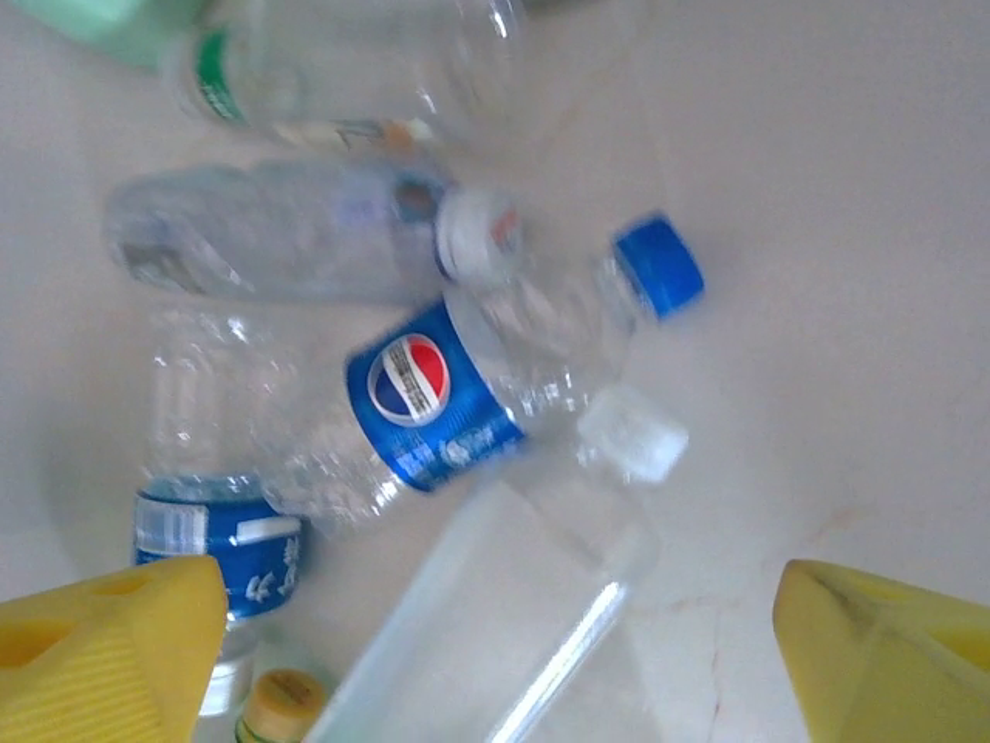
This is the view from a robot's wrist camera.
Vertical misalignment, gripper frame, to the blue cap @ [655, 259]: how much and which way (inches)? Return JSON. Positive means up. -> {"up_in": 0.8}
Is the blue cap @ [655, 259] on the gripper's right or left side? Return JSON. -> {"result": "right"}
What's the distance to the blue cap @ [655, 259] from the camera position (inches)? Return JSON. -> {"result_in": 7.1}
